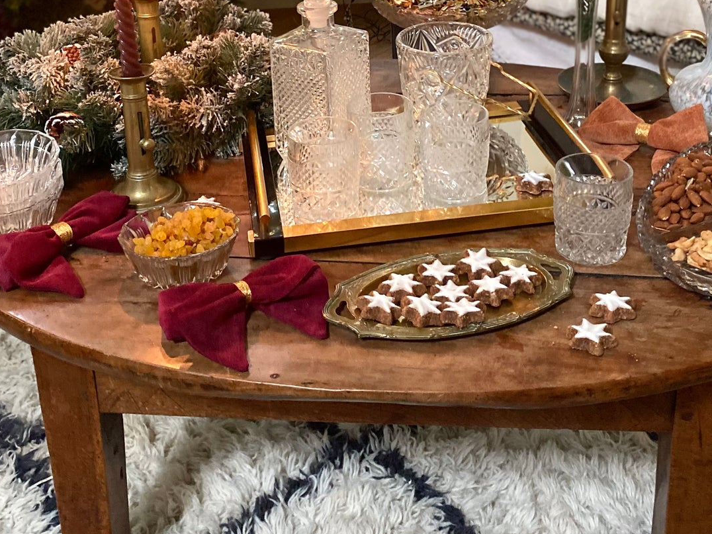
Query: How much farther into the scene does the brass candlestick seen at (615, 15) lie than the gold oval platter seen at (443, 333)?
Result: The brass candlestick seen at (615, 15) is 0.55 m farther back.
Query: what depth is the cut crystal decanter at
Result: Somewhere near 1.81 m.
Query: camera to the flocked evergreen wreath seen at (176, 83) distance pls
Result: It's roughly 1.95 m from the lens.
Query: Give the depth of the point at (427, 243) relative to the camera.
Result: Its depth is about 1.76 m.
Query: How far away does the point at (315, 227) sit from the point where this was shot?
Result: 1.75 m or so.
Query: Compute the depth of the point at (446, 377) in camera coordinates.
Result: Its depth is about 1.54 m.
